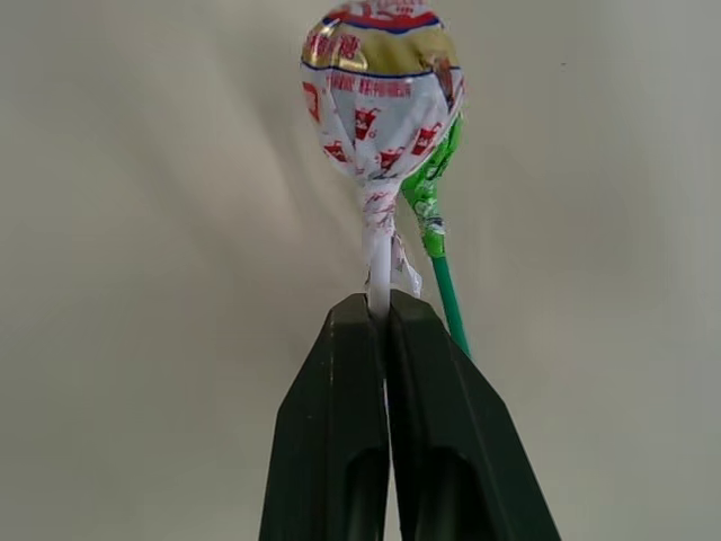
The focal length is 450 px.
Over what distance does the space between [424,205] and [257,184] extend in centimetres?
4.3

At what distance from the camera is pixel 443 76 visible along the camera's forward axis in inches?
3.20

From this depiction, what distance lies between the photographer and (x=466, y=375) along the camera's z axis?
68 mm

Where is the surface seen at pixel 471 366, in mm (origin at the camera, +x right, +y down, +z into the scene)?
(19, 15, 70)

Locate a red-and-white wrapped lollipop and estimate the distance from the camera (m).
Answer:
(380,95), 0.080 m

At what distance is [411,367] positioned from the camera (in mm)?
68

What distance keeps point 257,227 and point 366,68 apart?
0.163ft

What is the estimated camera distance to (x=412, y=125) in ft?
0.270

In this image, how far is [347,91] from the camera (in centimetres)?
8.1

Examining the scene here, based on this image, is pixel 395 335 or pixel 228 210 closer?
pixel 395 335

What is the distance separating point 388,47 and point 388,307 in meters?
0.048

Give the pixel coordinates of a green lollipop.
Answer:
(435, 187)

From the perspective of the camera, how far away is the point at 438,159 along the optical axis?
0.099m

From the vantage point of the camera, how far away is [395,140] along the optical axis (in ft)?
0.273

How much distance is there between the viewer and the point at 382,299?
0.285 ft

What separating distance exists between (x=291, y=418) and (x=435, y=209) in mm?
60

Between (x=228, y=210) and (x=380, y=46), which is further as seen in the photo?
(x=228, y=210)

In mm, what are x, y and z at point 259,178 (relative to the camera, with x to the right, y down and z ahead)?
(-24, -24, 114)

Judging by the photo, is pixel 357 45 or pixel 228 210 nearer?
pixel 357 45
